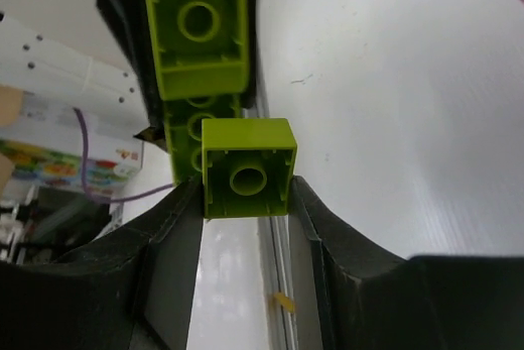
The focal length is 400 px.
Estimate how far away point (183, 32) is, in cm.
13.2
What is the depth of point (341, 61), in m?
0.464
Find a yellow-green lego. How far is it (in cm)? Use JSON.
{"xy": [247, 152], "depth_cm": 14.0}
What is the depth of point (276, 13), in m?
0.615
